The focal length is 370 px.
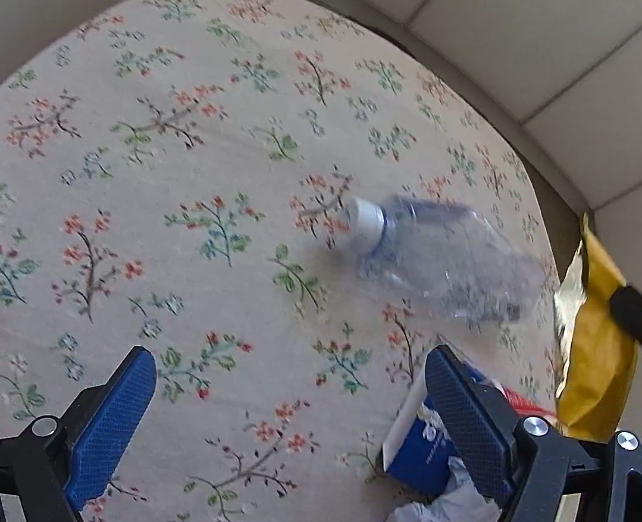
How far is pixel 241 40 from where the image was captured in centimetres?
25.6

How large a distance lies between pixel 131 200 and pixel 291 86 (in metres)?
0.149

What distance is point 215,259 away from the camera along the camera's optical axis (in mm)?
198

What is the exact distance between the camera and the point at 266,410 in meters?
0.184

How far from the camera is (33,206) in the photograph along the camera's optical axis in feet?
0.515

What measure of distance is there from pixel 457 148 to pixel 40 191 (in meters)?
0.335

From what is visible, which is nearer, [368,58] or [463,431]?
[463,431]

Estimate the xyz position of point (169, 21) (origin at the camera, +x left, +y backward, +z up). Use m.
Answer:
(0.122, -0.238, 0.200)

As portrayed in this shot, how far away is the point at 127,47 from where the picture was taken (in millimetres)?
214

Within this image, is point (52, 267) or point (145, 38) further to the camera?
point (145, 38)

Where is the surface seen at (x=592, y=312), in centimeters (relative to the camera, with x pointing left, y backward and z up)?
(-13.6, -14.5, -2.6)

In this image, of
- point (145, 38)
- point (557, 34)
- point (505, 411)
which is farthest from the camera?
point (557, 34)

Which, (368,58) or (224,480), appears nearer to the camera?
(224,480)

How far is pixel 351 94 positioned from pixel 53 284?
25.4 cm

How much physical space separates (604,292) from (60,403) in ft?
0.902

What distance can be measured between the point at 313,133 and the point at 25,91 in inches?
8.33

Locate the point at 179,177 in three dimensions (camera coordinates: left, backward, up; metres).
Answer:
(0.084, -0.204, 0.050)

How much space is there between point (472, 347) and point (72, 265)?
27.5cm

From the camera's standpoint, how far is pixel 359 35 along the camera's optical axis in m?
0.313

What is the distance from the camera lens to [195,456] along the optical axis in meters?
0.160

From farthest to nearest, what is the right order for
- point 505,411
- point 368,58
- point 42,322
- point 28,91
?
point 368,58 → point 28,91 → point 42,322 → point 505,411

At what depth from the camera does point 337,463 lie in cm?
19.0

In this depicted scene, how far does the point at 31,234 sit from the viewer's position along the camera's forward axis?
15.3cm
